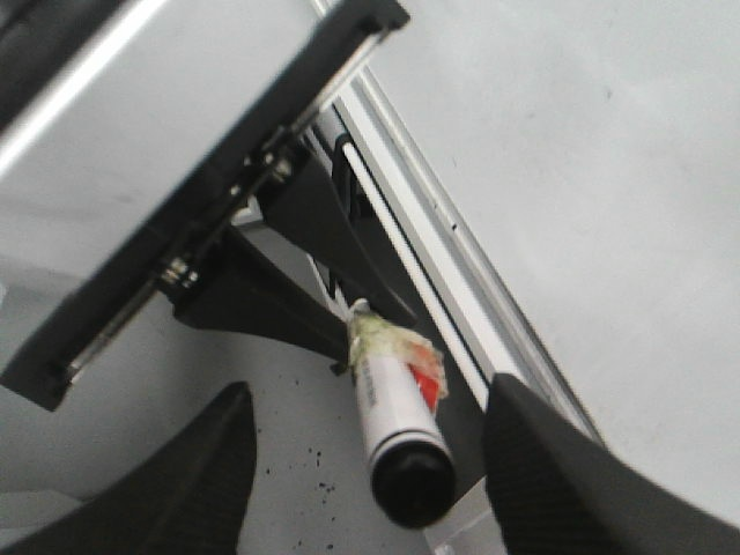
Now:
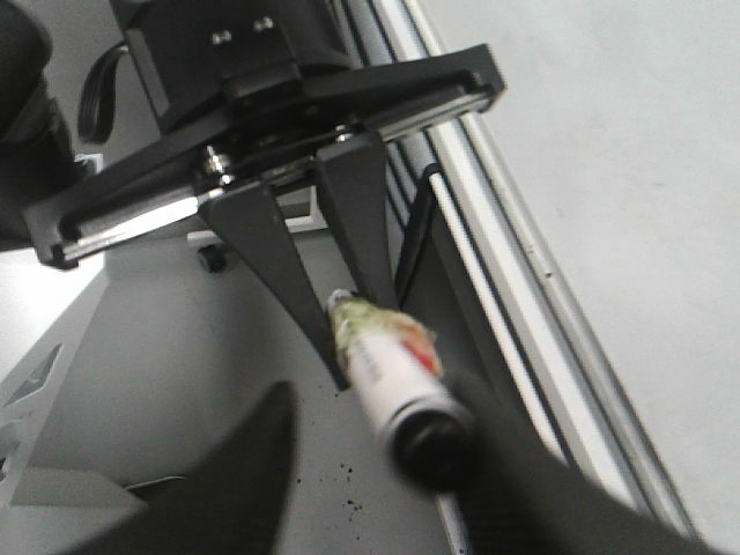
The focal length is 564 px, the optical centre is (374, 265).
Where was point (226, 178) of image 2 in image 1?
moved
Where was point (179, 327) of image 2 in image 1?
[125, 337]
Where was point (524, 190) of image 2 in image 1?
[421, 144]
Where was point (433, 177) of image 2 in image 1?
[345, 148]
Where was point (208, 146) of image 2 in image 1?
moved
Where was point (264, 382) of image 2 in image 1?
[221, 380]
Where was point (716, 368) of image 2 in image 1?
[605, 292]
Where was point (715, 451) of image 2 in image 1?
[616, 375]
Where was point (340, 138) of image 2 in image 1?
moved
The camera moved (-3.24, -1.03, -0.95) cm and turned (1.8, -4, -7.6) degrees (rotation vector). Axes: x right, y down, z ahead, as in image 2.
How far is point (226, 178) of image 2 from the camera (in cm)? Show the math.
Same point in image 1: it moved, so can't triangulate
Depth by eye: about 18.1 cm
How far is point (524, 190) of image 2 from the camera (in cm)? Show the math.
Same point in image 1: (421, 144)
Lens distortion: small
Without the rotation = (421, 144) rotated by (-1.8, 4, 7.6) degrees = (475, 171)
Shift in x = 475 - 524 = -49 px
Pixels from centre = 475 - 374 = 101 px
Depth = (focal length * move right - pixels from centre * move ahead) / shift = (564 * (-3.24) - 101 * (-0.95)) / (-49) = (-1827.36 - (-95.95)) / (-49) = -1731.41 / (-49) = 35.3 cm
